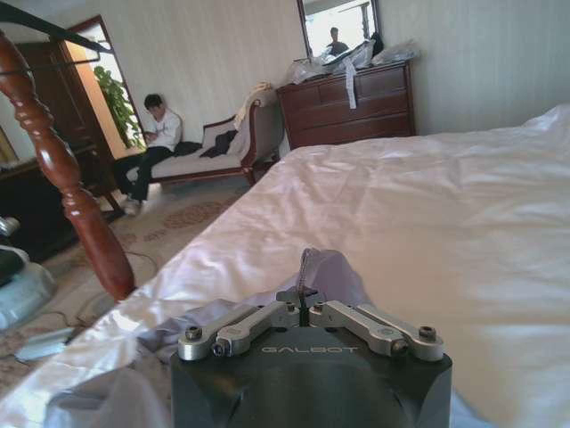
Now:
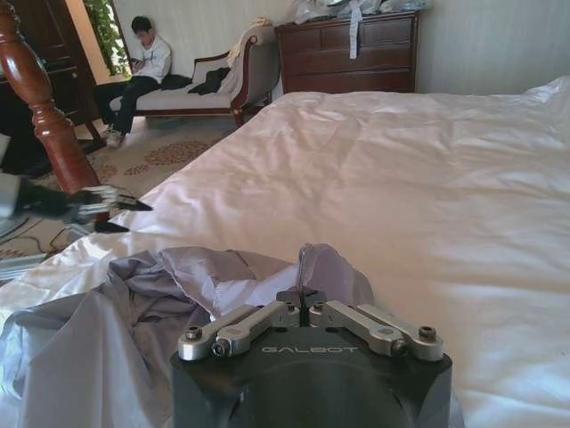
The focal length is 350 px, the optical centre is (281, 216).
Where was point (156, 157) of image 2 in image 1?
[173, 221]
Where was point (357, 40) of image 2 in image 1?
[354, 92]
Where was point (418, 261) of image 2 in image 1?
[446, 305]
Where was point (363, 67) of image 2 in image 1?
[363, 115]
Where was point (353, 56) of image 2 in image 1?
[352, 107]
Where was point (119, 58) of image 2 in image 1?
[134, 132]
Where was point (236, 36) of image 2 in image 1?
[240, 101]
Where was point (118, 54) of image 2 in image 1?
[133, 129]
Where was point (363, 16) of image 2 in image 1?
[357, 70]
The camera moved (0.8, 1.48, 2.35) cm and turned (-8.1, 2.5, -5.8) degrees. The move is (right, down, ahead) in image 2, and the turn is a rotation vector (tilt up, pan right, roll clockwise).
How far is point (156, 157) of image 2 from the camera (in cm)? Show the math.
Match in image 1: (173, 221)
Lens distortion: small
Without the rotation = (173, 221) rotated by (8.1, -2.5, 5.8) degrees = (157, 159)
Parallax in y = 159 - 157 = 2 px, too small to triangulate
Estimated depth ≈ 316.5 cm
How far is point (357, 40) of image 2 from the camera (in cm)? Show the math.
Match in image 1: (354, 92)
Lens distortion: small
Without the rotation = (354, 92) rotated by (8.1, -2.5, 5.8) degrees = (358, 42)
Parallax in y = 42 - 40 = 2 px, too small to triangulate
Estimated depth ≈ 279.1 cm
